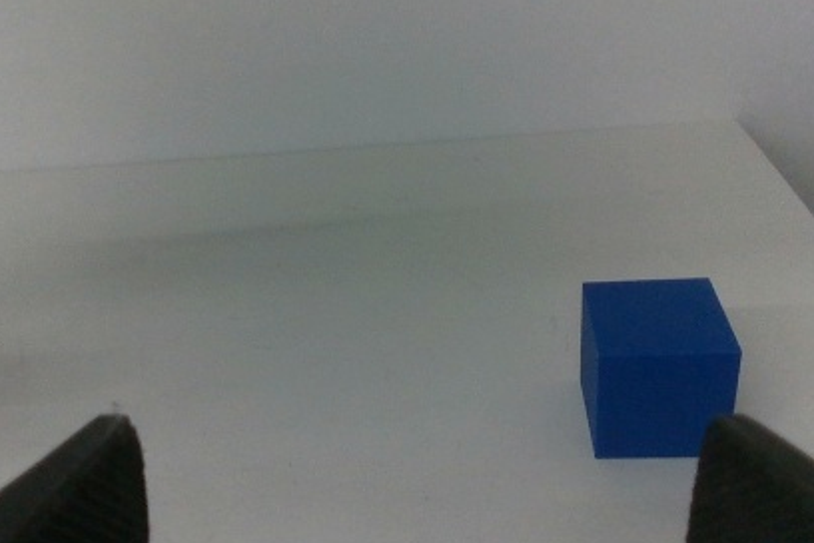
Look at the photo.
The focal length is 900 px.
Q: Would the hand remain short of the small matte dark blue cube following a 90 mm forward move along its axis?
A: Yes
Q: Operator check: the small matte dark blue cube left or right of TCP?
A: Looks like right.
